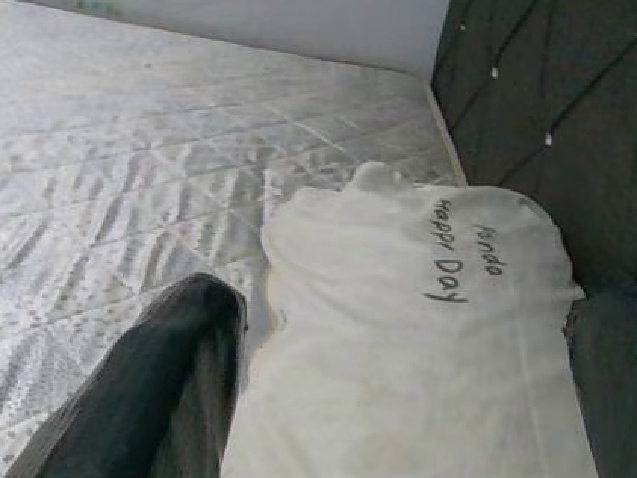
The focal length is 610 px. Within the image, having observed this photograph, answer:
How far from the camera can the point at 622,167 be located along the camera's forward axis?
0.565m

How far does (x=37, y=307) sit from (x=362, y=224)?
34.6 centimetres

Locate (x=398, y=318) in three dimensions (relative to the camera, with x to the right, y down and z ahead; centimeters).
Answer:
(6.1, 6.0, 45.9)

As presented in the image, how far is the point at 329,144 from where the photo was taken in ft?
3.525

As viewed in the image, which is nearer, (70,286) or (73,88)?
(70,286)

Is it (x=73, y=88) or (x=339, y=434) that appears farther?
(x=73, y=88)

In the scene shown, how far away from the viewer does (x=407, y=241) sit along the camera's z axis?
1.780 feet

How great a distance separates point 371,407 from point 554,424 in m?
0.119

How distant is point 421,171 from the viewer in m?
1.043

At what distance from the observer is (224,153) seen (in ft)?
3.240

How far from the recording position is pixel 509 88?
2.930 ft

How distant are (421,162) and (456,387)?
0.718 meters

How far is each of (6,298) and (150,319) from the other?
643 mm

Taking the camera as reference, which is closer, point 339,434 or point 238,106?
point 339,434

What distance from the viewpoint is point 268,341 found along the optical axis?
49.2 cm

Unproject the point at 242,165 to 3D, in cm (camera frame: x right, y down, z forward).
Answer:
(-11.4, -11.1, 96.6)

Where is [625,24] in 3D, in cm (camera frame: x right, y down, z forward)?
(29.9, -20.8, 59.8)

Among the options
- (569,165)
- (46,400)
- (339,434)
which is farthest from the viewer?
(569,165)

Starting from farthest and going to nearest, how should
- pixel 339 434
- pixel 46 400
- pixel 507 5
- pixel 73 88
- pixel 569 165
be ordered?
pixel 73 88 → pixel 507 5 → pixel 569 165 → pixel 46 400 → pixel 339 434

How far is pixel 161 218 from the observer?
816mm

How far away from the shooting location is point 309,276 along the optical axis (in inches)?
21.33

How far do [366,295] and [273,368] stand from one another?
3.67 inches

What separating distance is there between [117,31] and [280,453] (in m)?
1.184
